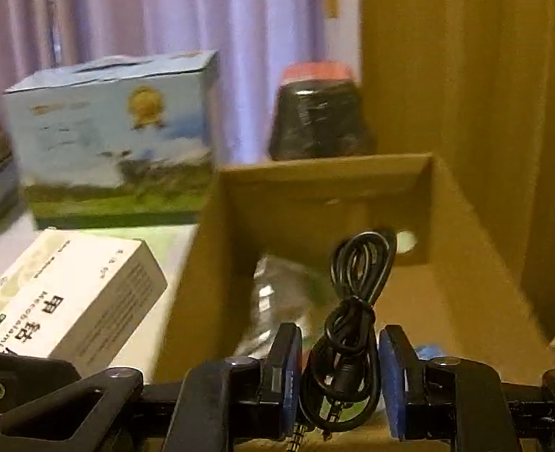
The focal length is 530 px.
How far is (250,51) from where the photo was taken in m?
1.53

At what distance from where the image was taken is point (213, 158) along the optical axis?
66.1cm

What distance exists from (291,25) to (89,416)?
1.53 m

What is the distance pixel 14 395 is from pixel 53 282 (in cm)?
7.1

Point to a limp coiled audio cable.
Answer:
(352, 323)

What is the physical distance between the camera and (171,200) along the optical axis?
27.07 inches

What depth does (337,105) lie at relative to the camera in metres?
0.59

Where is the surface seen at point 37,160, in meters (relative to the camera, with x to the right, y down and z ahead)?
(-0.321, -0.084, 0.669)

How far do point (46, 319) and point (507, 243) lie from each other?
87.3cm

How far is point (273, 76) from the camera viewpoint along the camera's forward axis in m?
1.54

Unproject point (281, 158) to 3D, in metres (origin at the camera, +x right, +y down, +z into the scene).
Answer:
(0.004, -0.076, 0.613)

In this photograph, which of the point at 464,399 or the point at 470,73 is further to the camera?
the point at 470,73

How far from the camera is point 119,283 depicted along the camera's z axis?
0.642 feet

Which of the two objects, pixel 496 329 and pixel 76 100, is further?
pixel 76 100

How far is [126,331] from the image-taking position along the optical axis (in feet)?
0.65

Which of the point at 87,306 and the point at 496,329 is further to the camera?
the point at 496,329

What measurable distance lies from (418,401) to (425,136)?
2.522 feet

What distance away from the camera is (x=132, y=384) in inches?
3.54
